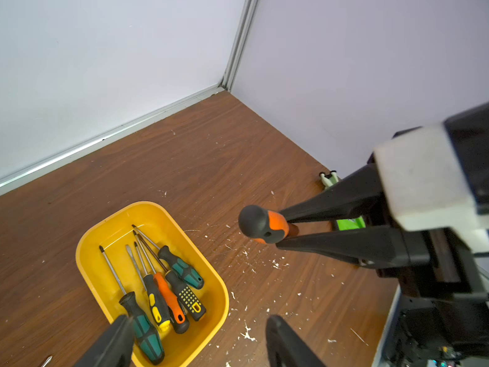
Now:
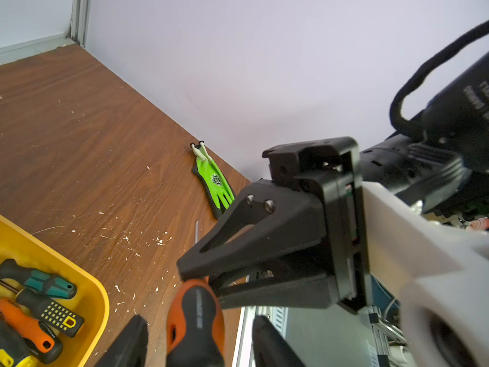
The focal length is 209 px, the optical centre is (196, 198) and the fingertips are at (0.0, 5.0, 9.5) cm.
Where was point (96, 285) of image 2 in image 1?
[221, 285]
